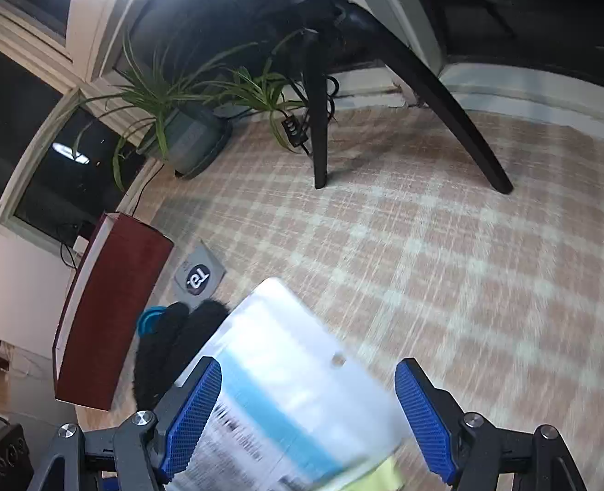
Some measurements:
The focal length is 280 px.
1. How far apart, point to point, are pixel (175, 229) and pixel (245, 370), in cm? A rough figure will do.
Looks like 35 cm.
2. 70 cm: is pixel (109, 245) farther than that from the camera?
no
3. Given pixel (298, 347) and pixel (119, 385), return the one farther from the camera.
I'd go with pixel (119, 385).
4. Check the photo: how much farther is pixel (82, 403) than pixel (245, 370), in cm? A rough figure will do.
It's 14 cm farther away.
